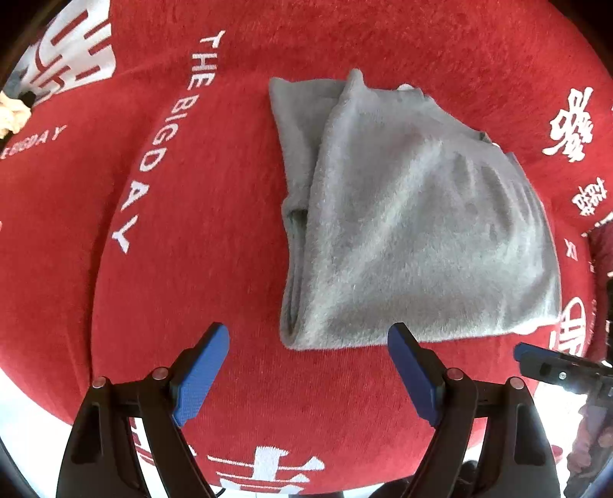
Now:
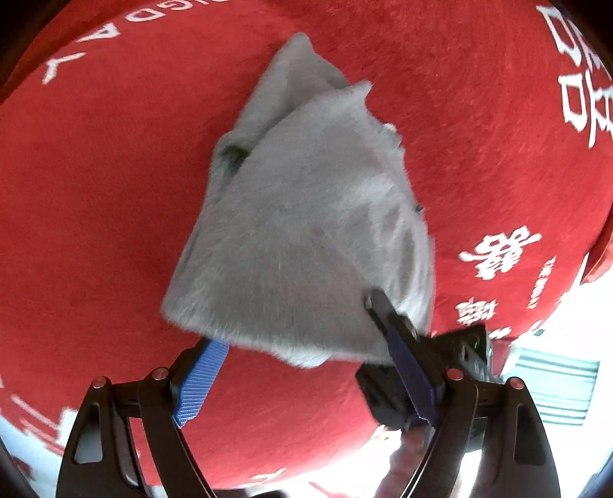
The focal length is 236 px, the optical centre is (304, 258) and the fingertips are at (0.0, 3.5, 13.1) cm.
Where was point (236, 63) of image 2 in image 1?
[249, 143]
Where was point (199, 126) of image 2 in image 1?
[262, 210]
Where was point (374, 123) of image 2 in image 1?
[388, 96]
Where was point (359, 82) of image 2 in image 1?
[349, 74]
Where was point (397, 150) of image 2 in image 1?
[425, 101]
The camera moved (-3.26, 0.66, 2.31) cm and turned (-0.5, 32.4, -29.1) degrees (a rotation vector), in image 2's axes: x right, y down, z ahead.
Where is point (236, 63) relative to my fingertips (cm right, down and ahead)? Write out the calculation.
In image 1: (249, 143)
Lens distortion: too large to triangulate
Estimated depth ≈ 12.6 cm
Right of the camera ≈ -5.2 cm
Down from the camera ≈ -14.8 cm
From the fingertips = (right, down, depth) - fingertips = (-5.2, -14.8, 12.6) - (0.0, 3.5, 13.1) = (-5.2, -18.3, -0.5) cm
Between the fingers? no
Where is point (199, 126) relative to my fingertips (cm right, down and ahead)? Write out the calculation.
In image 1: (262, 210)
Lens distortion: too large to triangulate
Estimated depth ≈ 11.4 cm
Right of the camera ≈ -6.3 cm
Down from the camera ≈ -7.9 cm
From the fingertips = (right, down, depth) - fingertips = (-6.3, -7.9, 11.4) - (0.0, 3.5, 13.1) = (-6.3, -11.4, -1.7) cm
Between the fingers? no
